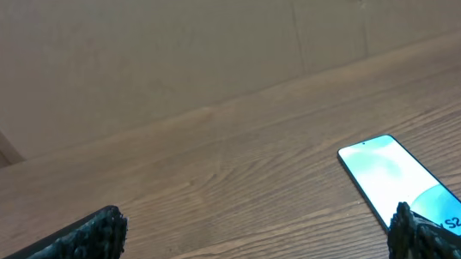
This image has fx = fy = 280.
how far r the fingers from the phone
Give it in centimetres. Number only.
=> 25.2
